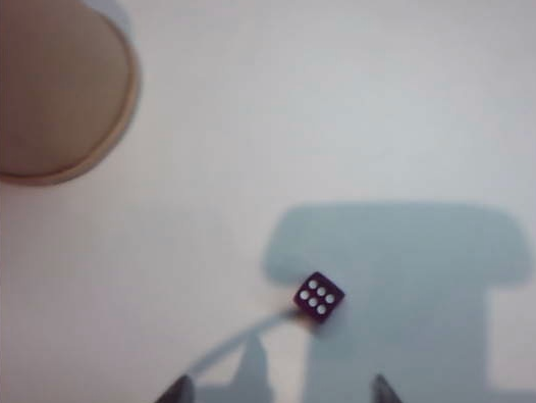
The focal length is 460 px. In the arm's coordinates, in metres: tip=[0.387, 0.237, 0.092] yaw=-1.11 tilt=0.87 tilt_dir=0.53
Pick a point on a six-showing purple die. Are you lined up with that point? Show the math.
Six-showing purple die: pixel (318, 297)
Spot straight below the gripper: (311, 365)
Offset right in the image: about 0.002 m
Offset up in the image: about 0.020 m
Image right, in the arm's axes = (cos(yaw), sin(yaw)) = (cos(-1.11), sin(-1.11)) = (0.445, -0.896)
Image up, in the arm's axes = (-sin(yaw), cos(yaw)) = (0.896, 0.445)
Move = offset right * image right + offset up * image up = 0.002 * (0.445, -0.896) + 0.020 * (0.896, 0.445) = (0.019, 0.007) m
New position = tip + move = (0.387, 0.237) + (0.019, 0.007) = (0.406, 0.244) m
Length of the move = sqrt(0.019^2 + 0.007^2) = 0.02025 m
Lined up (within 0.02 m)? 0.02025 >= 0.02, so no
